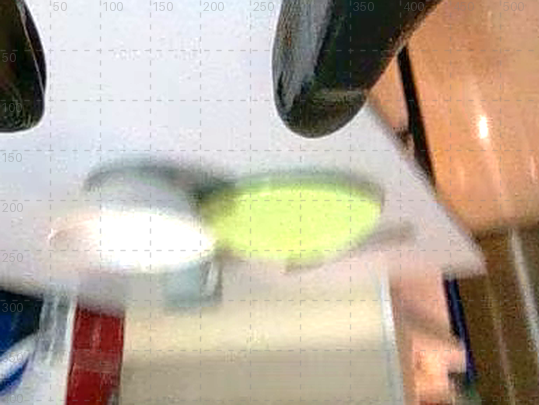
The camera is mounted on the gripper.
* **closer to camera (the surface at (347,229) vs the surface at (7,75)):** The surface at (7,75).
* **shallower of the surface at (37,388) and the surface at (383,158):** The surface at (383,158).
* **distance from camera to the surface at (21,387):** 1060 millimetres.
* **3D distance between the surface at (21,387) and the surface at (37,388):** 40 millimetres.
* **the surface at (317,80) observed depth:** 74 millimetres.
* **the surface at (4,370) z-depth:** 970 millimetres.
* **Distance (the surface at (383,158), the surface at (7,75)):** 472 millimetres.
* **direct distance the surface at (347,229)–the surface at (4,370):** 679 millimetres.
